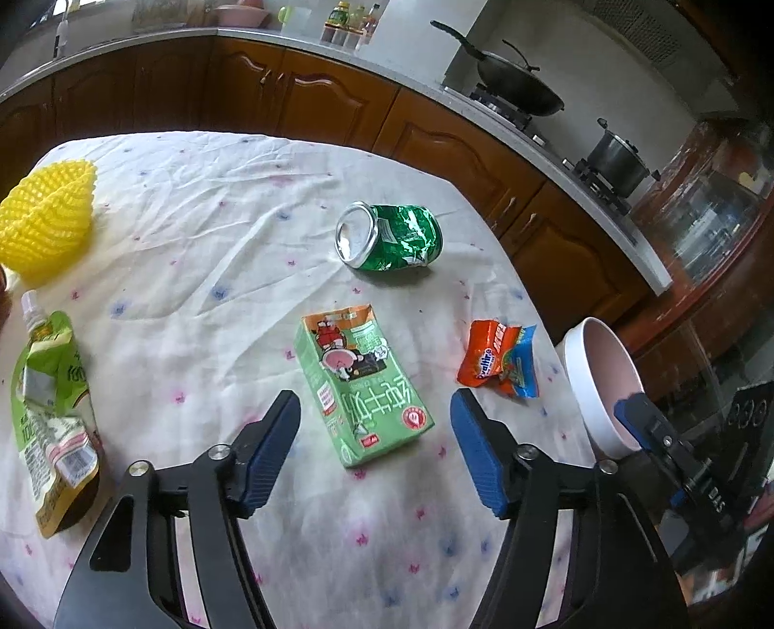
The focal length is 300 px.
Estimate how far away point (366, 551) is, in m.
0.12
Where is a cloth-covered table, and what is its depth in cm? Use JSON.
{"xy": [203, 202], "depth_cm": 22.1}
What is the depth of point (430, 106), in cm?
62.1
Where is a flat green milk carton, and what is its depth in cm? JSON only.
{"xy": [364, 387], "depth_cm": 15.3}
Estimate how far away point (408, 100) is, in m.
0.64
